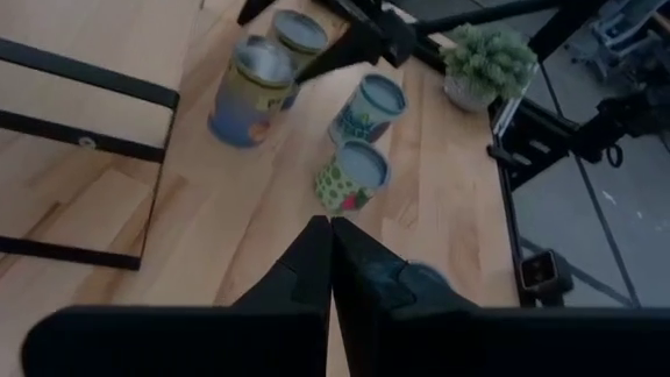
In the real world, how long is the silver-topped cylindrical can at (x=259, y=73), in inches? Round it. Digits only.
4

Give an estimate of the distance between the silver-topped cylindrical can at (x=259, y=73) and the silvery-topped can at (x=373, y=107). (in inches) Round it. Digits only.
6

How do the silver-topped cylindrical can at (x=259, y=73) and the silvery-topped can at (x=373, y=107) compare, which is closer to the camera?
silver-topped cylindrical can

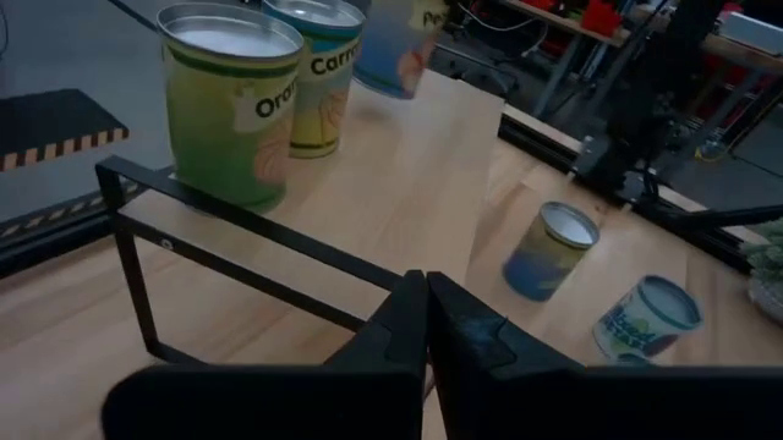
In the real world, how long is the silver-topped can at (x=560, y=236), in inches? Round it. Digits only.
4

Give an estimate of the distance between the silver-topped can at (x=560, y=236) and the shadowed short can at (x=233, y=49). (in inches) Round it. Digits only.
14

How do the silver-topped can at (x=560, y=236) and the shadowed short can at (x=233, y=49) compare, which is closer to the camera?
shadowed short can

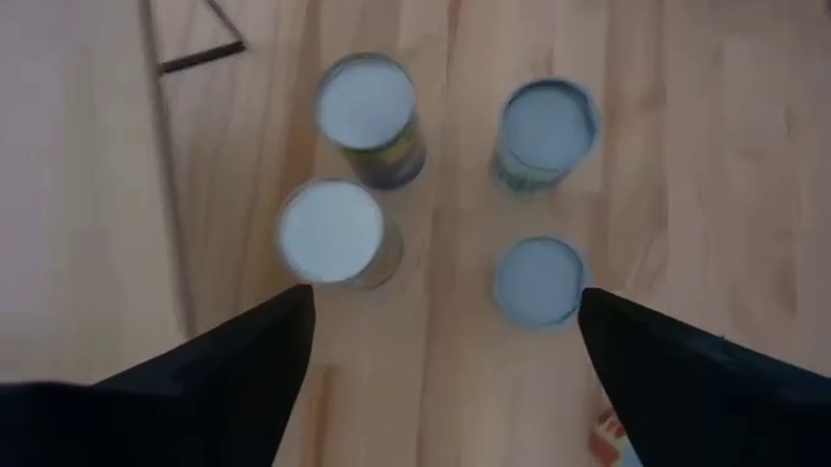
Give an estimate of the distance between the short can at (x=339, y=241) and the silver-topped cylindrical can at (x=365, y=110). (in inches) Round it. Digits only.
3

